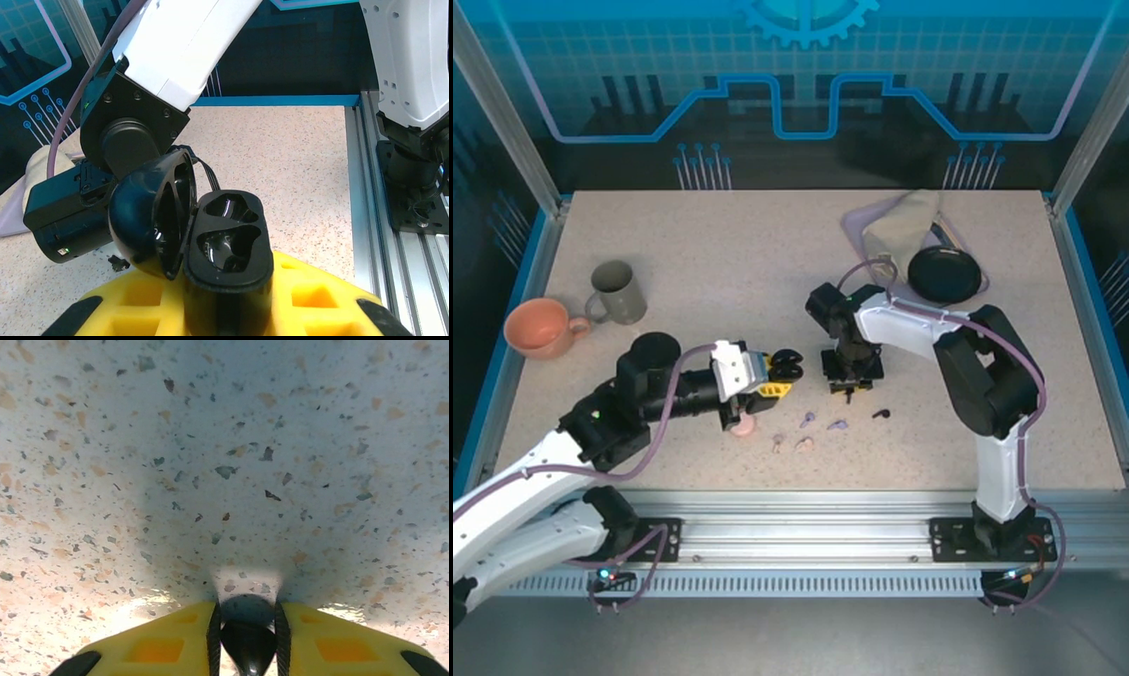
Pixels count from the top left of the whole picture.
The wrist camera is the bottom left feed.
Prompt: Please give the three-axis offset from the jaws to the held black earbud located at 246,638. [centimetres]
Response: 0.0 left, 0.1 down, 0.6 back

